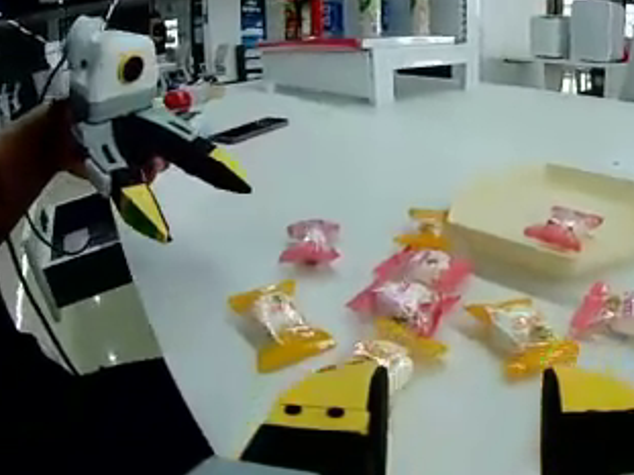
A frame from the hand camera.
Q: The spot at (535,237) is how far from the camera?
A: 33 cm
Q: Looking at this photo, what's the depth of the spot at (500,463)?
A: 18 cm
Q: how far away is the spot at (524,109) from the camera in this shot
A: 89 cm
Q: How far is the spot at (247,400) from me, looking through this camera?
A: 24 cm
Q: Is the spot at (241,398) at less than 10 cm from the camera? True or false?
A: false
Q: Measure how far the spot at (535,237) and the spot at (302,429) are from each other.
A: 31 cm
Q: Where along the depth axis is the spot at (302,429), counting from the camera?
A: 8 cm
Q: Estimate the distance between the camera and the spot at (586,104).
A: 89 cm
